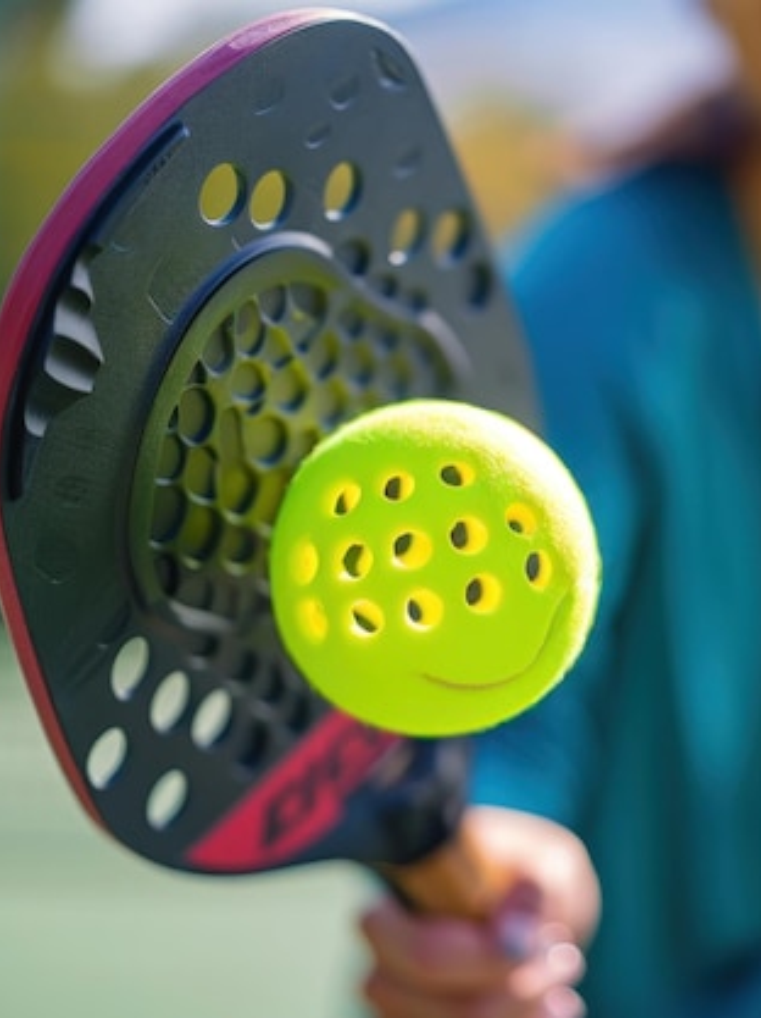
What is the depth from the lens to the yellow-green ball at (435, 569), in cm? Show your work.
Opposite edges: (435, 399), (435, 738)
Physical span across the view ~ 7.2 cm
Span in pixels = 738 - 399 = 339 px
Focal length ~ 4170 px
Depth = focal length * physical span / span in pixels = 4170 * 7.2 / 339 = 88.6 cm
